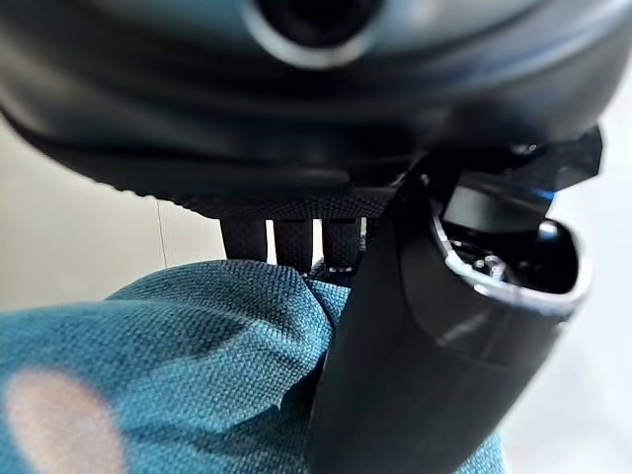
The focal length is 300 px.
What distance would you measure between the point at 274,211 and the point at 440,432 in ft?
0.220

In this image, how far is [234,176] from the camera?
6.4 cm

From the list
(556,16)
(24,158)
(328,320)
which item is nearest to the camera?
(556,16)

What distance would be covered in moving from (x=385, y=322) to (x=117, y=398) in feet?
0.253

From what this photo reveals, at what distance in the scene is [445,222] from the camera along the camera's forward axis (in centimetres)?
6.2

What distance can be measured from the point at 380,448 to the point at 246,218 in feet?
0.226

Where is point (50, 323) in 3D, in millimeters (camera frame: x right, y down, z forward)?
(-82, 22, 87)

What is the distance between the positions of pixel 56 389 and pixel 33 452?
1.7 cm

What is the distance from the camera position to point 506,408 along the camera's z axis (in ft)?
0.221

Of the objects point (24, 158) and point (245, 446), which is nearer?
point (245, 446)

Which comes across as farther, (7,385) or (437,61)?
(7,385)

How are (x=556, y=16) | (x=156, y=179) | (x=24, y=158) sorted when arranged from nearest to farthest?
1. (x=556, y=16)
2. (x=156, y=179)
3. (x=24, y=158)

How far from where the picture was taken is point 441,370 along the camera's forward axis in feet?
0.190

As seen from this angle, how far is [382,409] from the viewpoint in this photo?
0.068m

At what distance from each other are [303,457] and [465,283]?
0.068 m

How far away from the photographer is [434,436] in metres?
0.068

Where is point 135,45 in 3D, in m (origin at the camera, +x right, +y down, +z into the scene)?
(-0.030, -0.031, 0.046)

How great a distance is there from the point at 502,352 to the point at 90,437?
0.107 metres

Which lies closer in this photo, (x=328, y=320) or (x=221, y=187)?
(x=221, y=187)

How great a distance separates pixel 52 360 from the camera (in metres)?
0.082

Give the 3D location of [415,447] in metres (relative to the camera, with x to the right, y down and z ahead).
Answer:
(0.020, 0.047, 0.071)

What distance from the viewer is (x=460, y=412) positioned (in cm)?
6.3

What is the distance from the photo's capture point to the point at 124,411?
0.082 metres
